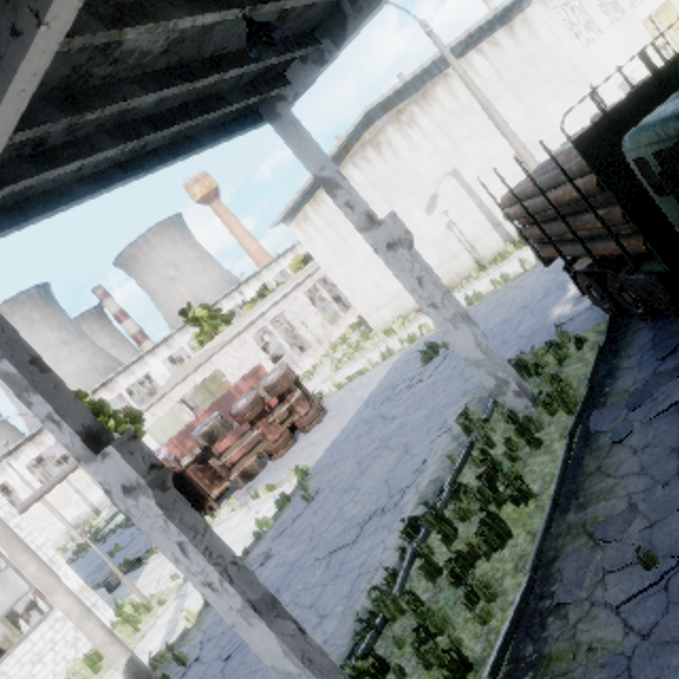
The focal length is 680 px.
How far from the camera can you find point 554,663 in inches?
293

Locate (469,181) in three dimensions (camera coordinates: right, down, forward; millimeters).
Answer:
(5867, -7013, 29116)

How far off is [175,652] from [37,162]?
13.3 m

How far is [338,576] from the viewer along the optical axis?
45.5 feet

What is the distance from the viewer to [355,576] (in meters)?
13.3

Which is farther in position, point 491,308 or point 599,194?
point 491,308

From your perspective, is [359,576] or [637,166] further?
[359,576]

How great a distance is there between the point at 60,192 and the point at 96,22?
3437mm

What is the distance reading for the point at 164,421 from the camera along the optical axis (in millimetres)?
48644

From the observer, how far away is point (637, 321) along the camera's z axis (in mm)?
13196

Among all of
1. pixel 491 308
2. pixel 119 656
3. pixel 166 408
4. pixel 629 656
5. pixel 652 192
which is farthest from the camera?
pixel 166 408

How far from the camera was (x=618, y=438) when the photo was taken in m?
10.0

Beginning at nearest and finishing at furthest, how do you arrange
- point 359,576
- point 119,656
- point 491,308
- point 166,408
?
point 359,576 → point 119,656 → point 491,308 → point 166,408

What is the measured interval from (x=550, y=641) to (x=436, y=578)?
3212 mm

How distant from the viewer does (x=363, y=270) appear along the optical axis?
34.4m

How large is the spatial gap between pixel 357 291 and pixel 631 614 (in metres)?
28.7

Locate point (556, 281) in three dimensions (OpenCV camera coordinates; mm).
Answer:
(6735, -1804, 20115)

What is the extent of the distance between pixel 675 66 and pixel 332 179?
632cm

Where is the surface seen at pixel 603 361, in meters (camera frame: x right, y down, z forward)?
(5.20, 0.43, 12.83)

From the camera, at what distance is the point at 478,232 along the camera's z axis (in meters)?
30.2

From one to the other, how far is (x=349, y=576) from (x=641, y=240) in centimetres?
830

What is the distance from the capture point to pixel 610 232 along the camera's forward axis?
1031 cm

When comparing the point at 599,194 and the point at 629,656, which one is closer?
the point at 629,656
